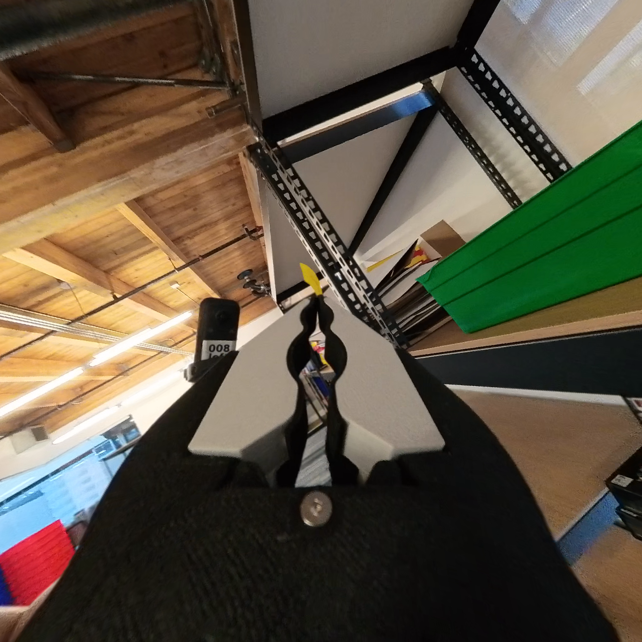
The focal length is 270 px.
- How far does the camera sit from the point at column 315, row 243?
1) 6 inches 2) 12 inches 3) 26 inches 4) 3 inches
- 3) 26 inches
- How far does the camera sit from the point at column 308, row 472?
1) 747 inches 2) 255 inches 3) 436 inches 4) 149 inches
- 4) 149 inches
- How far does the camera sit from the point at column 513, row 433?
1) 27 inches 2) 56 inches 3) 81 inches 4) 38 inches
- 4) 38 inches
